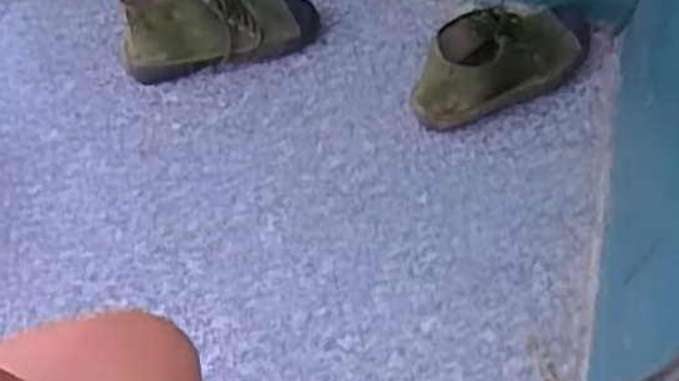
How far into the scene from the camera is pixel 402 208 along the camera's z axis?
981 millimetres

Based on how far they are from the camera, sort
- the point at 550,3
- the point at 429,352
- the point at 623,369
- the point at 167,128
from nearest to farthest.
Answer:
the point at 623,369 < the point at 429,352 < the point at 167,128 < the point at 550,3

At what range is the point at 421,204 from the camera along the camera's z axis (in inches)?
38.86

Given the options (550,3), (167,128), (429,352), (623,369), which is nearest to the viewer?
(623,369)

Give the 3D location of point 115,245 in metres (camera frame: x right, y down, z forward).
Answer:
(-0.253, 0.063, 0.922)

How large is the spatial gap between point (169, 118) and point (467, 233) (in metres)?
0.377

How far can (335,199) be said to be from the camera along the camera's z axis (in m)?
0.980

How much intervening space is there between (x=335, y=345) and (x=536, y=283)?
0.751 ft

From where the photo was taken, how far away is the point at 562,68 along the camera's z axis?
1.035m

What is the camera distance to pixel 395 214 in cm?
97.4

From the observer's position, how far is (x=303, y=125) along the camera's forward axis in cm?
102.5

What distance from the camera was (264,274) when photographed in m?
0.928

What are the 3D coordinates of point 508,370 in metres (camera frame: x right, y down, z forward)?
(0.169, 0.182, 0.893)

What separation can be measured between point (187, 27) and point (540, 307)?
503 millimetres

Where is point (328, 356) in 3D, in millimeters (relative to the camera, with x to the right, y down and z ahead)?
(-13, 172, 883)

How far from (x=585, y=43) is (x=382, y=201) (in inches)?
14.24

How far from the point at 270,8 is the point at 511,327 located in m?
0.481

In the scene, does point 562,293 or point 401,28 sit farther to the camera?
point 401,28

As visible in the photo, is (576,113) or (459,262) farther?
(576,113)

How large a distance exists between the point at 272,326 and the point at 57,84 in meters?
0.406

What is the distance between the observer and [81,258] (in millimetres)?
918

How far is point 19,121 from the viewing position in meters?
0.971
